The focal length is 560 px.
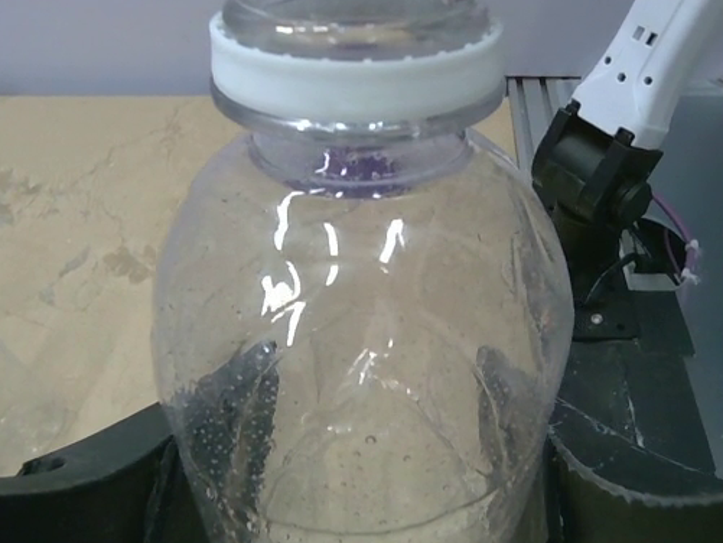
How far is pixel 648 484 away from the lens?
0.212ft

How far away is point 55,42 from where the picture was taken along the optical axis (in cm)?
73.9

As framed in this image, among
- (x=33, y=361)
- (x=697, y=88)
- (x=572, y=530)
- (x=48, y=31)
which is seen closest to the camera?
(x=572, y=530)

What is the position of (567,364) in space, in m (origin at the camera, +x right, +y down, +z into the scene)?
(0.167, 0.075, 0.443)

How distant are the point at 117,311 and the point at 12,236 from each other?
17.2 cm

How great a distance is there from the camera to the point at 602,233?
449mm

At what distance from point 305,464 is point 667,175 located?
0.617 metres

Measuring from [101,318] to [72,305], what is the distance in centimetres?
3.6

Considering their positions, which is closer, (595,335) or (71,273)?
(595,335)

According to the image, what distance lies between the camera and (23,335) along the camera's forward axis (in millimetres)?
518

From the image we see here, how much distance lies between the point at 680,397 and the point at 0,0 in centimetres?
85.0

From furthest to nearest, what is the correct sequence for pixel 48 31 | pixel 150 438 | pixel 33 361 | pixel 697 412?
pixel 48 31
pixel 33 361
pixel 697 412
pixel 150 438

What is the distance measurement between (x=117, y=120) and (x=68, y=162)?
0.085 m

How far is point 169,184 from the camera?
0.634 metres

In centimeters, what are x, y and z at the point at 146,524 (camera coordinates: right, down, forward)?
(-2.8, 3.3, 7.5)

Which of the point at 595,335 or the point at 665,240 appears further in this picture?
the point at 665,240

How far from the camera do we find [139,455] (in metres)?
0.081

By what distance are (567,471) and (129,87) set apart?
0.828 m

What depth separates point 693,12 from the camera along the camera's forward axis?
0.334 metres

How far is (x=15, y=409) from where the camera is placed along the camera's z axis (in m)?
0.472

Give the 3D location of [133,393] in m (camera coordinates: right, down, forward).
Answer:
(-0.183, 0.098, 0.469)

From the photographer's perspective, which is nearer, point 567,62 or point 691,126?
point 691,126

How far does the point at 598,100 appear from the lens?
39.0 centimetres
